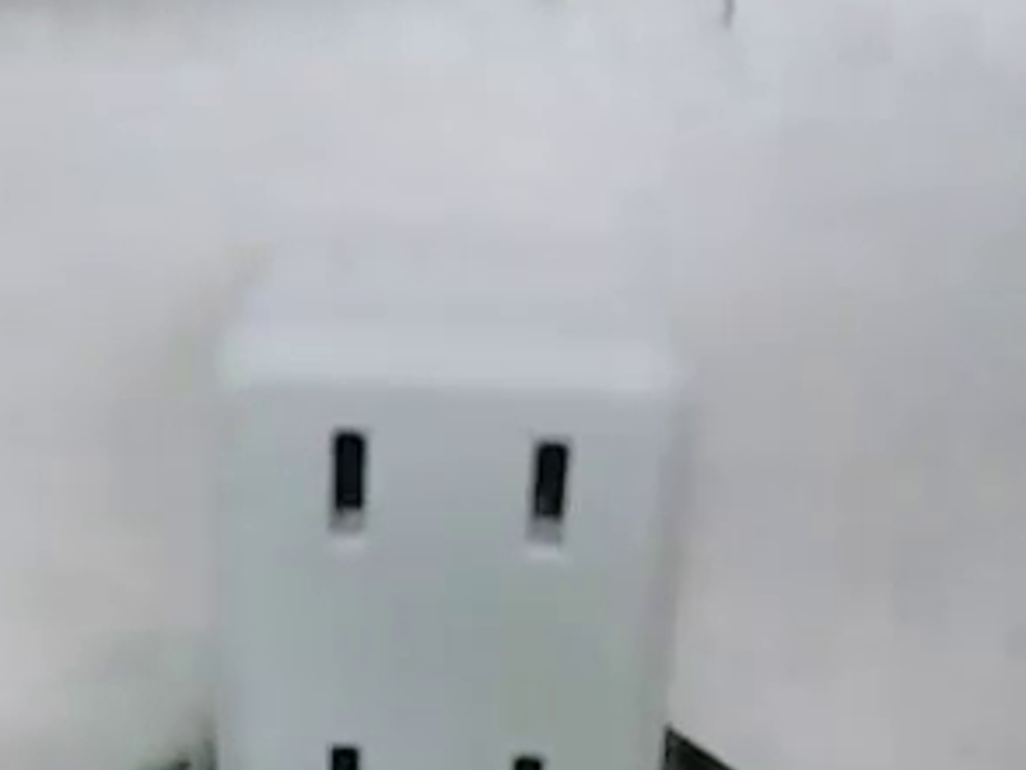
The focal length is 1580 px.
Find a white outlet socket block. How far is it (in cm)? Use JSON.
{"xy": [453, 425], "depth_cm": 9.6}
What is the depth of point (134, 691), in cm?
12.9
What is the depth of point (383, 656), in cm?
10.3
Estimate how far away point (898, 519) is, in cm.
12.1
